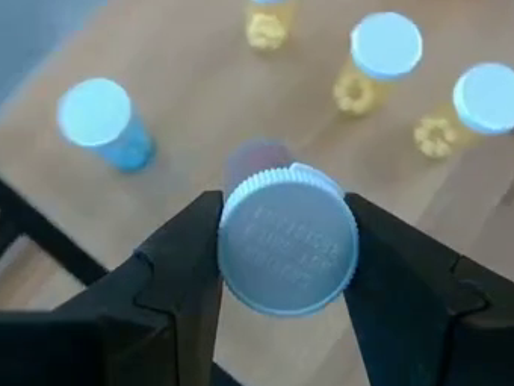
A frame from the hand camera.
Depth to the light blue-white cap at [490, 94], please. 181 millimetres
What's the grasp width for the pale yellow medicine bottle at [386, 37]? 22 millimetres
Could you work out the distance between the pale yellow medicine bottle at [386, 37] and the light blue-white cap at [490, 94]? 44 millimetres
